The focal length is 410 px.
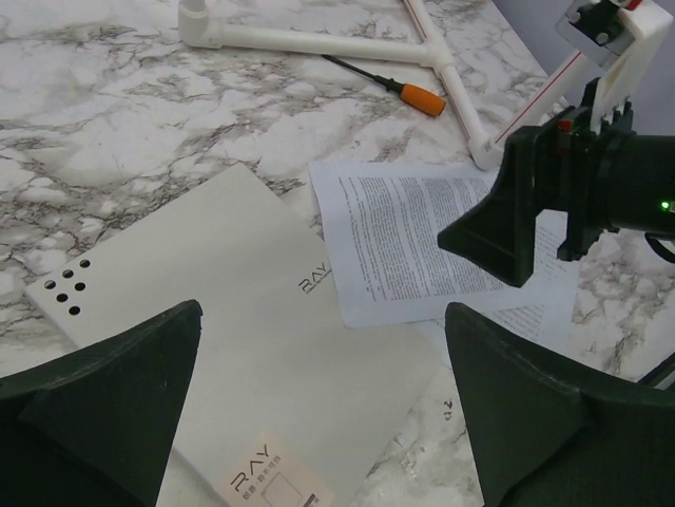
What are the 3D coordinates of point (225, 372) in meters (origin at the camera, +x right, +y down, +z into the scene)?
(-0.102, 0.100, 0.362)

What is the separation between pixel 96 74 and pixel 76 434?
48.9cm

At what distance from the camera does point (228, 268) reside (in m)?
0.401

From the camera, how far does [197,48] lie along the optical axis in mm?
510

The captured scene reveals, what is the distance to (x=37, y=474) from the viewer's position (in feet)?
0.227

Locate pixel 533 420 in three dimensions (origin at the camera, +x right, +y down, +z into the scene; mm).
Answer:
(38, 32, 82)

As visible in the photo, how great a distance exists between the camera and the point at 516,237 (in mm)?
255

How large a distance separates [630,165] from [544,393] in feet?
0.705

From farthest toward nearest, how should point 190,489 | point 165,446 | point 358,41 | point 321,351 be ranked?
point 358,41 > point 321,351 > point 190,489 > point 165,446

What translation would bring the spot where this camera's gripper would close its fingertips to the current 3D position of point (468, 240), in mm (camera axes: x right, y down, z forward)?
(100, -32, 152)

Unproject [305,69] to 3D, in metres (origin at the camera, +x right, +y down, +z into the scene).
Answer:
(-0.048, -0.255, 0.556)

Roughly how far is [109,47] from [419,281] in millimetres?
445

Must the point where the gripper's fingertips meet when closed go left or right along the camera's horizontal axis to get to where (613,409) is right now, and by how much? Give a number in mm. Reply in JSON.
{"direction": "right", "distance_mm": 46}

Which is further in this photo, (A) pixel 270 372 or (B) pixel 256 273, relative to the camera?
(B) pixel 256 273

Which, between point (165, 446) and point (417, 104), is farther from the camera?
point (417, 104)

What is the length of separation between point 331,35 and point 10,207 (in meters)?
0.465

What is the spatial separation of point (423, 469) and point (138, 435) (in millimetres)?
344

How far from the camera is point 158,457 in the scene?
114mm

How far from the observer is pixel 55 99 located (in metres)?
0.420

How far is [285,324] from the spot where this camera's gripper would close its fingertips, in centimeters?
25.5

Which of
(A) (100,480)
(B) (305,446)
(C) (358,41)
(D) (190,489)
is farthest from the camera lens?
(C) (358,41)

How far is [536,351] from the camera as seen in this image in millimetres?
97

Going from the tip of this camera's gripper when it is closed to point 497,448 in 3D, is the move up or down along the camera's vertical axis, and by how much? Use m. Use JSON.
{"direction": "down", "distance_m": 0.028}

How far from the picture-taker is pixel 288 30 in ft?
1.893

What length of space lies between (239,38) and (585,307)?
1.848 ft

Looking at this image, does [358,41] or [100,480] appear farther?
[358,41]

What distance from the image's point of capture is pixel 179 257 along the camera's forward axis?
39.0cm
